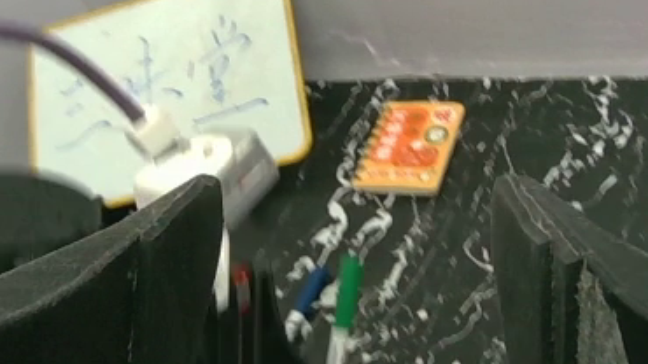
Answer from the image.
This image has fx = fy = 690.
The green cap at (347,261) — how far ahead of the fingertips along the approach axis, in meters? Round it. 0.17 m
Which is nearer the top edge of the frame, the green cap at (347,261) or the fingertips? the fingertips
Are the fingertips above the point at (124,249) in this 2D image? yes
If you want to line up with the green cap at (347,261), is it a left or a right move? left
